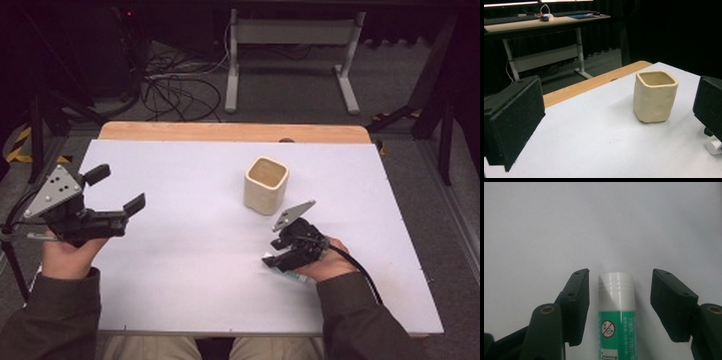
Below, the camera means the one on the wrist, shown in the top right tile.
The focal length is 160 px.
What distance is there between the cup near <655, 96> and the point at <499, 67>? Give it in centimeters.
175.7
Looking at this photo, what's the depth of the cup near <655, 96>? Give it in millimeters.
350
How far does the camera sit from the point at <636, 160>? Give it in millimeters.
311
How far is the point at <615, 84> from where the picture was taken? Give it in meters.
0.570
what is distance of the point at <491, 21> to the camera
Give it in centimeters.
129.2
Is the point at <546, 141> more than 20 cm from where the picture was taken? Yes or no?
yes
